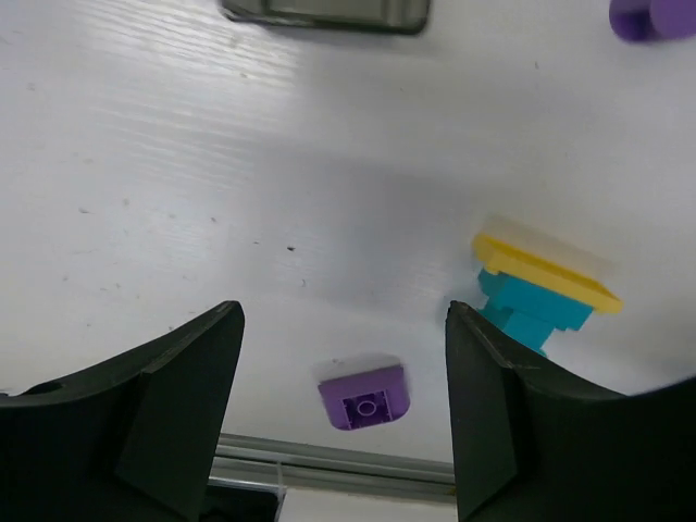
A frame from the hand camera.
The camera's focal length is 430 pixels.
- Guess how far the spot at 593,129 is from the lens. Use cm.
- Approximately 24.8cm.
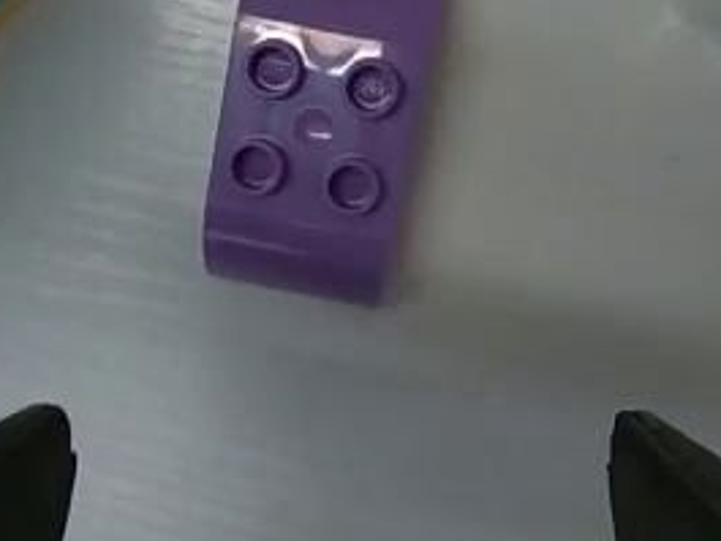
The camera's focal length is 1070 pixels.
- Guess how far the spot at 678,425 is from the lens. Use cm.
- Approximately 19.7cm.
